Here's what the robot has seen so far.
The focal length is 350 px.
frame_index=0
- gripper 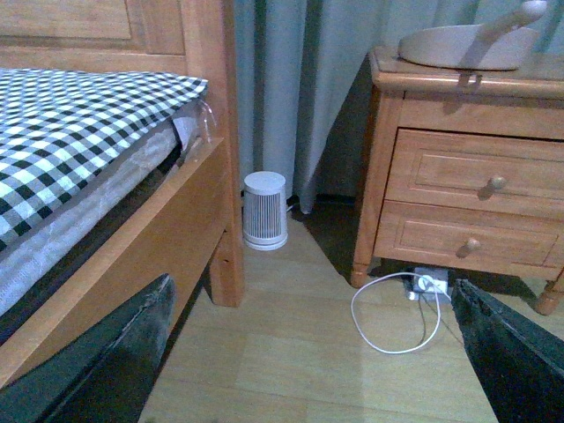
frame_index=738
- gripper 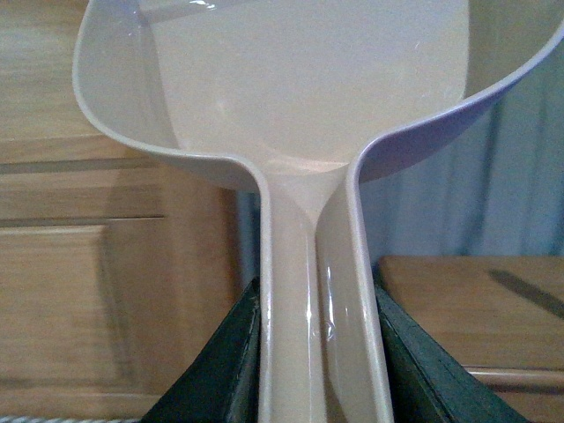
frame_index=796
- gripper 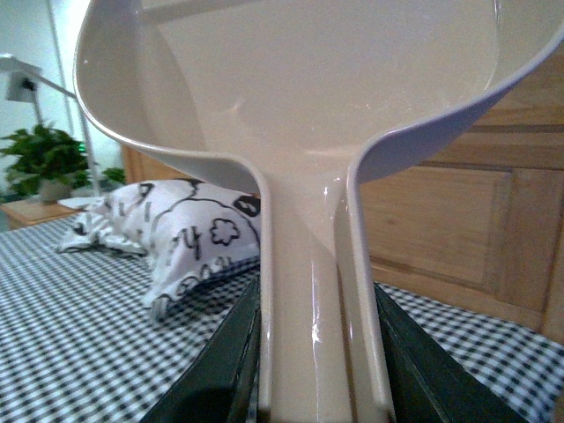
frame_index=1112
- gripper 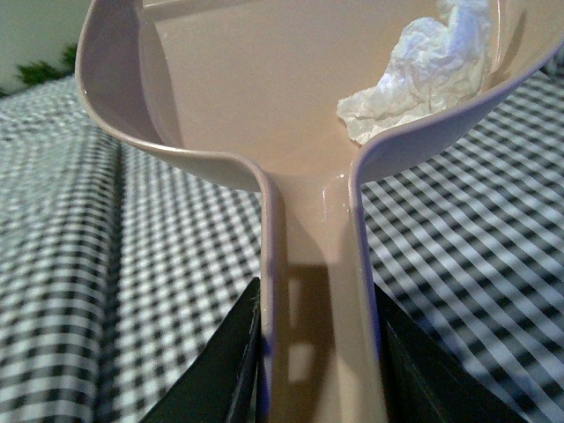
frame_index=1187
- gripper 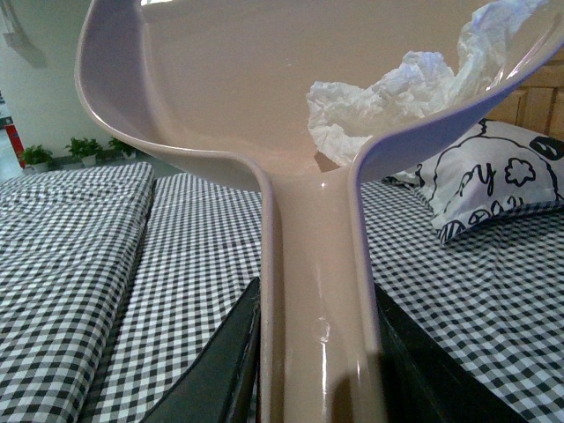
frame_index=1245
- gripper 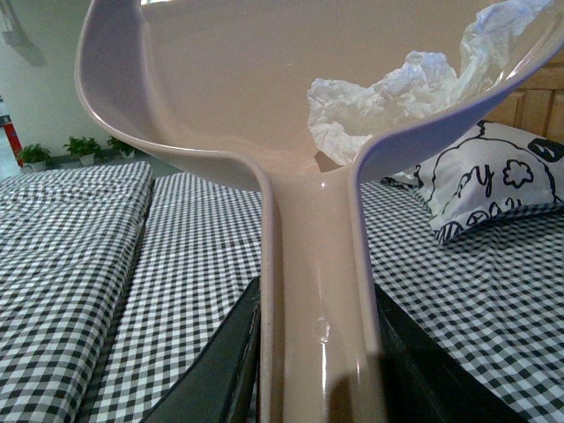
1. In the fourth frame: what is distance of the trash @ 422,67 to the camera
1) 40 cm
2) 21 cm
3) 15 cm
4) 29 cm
3
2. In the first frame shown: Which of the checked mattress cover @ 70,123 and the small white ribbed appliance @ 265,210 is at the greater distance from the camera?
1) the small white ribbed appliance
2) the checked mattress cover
1
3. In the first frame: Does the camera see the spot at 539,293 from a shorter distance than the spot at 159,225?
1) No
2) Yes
1
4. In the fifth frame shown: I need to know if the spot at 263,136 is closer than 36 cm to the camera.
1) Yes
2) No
1
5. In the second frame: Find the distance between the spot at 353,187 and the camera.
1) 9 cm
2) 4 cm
1
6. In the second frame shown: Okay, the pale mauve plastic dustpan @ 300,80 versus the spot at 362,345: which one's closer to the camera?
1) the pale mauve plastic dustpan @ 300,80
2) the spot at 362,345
2
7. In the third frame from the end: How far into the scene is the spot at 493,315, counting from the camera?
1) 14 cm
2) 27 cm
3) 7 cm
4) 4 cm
2
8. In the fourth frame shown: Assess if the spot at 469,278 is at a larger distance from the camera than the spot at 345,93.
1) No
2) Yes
2
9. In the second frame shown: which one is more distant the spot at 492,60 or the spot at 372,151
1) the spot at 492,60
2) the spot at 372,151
1
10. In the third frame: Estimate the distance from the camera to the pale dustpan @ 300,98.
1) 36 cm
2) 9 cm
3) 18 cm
3
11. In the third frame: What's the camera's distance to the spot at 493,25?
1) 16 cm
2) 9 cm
1
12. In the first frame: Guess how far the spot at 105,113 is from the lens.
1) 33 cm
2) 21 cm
1
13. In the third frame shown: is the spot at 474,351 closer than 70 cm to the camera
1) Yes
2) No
1
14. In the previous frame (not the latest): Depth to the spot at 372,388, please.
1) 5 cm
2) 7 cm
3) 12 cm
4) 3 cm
2
